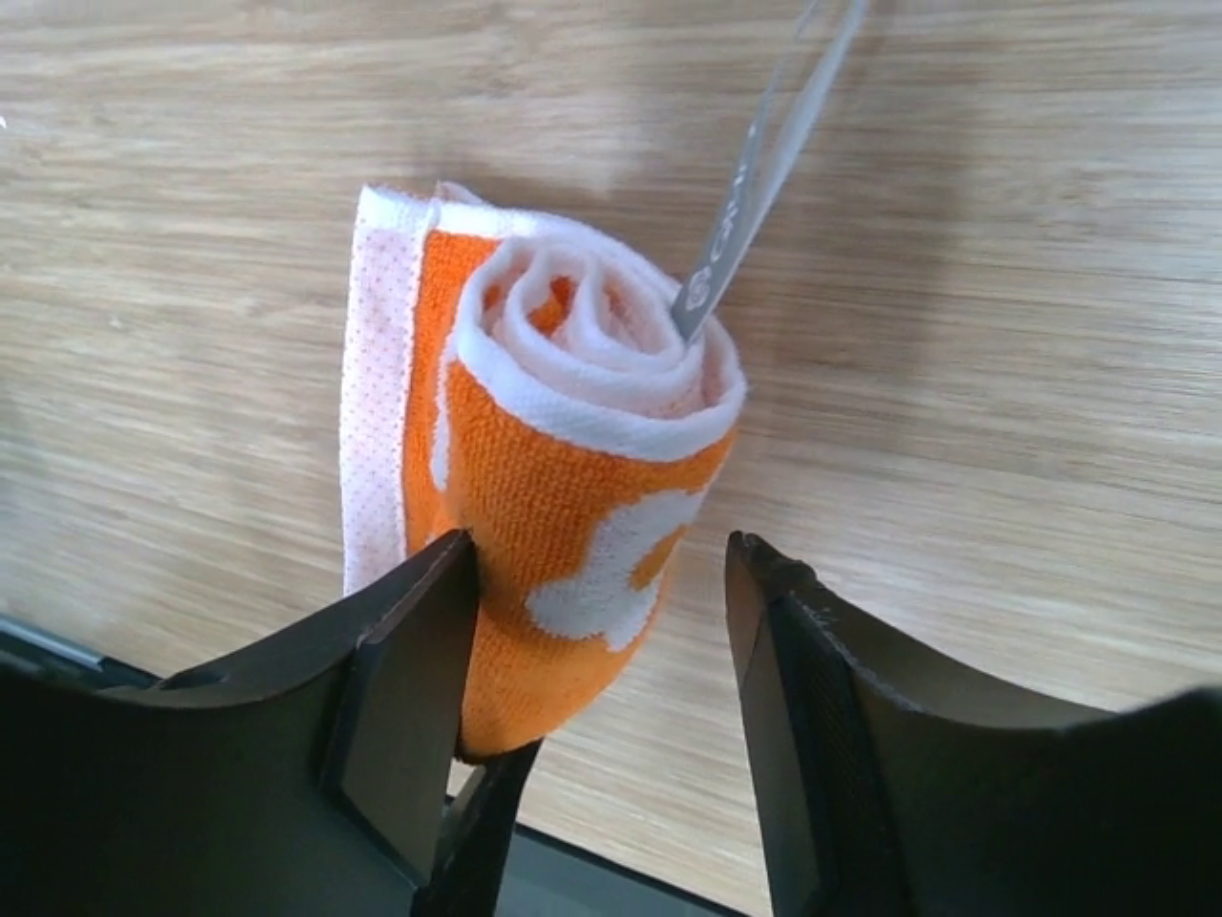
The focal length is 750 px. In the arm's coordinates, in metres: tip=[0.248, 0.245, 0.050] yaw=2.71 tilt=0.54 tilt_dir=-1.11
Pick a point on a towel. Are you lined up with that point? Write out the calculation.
Towel: pixel (531, 409)
Going straight down, the gripper lands at: (599, 548)
Offset right in the image ~ 0.001 m
Offset up in the image ~ 0.043 m
Image right, in the arm's axes = (cos(yaw), sin(yaw)) = (cos(2.71), sin(2.71)) = (-0.908, 0.418)
Image up, in the arm's axes = (-sin(yaw), cos(yaw)) = (-0.418, -0.908)
Move = offset right * image right + offset up * image up = 0.001 * (-0.908, 0.418) + 0.043 * (-0.418, -0.908) = (-0.019, -0.039) m
New position = tip + move = (0.248, 0.245) + (-0.019, -0.039) = (0.229, 0.206) m
Distance to move = sqrt((-0.019)**2 + (-0.039)**2) = 0.043 m
Lined up (within 0.02 m)? 0.043 >= 0.02, so no
